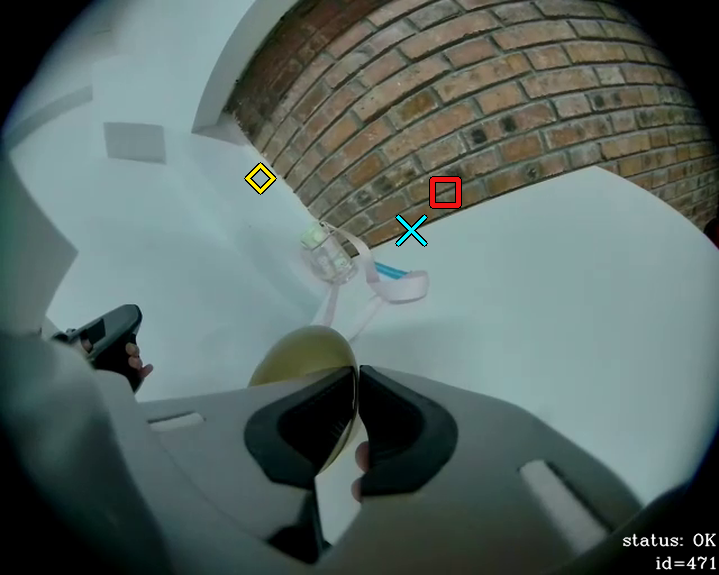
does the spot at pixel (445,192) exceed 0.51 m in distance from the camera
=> no
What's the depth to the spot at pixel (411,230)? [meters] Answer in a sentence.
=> The spot at pixel (411,230) sits about 0.468 m away.
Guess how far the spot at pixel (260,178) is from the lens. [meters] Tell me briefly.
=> Roughly 0.428 m.
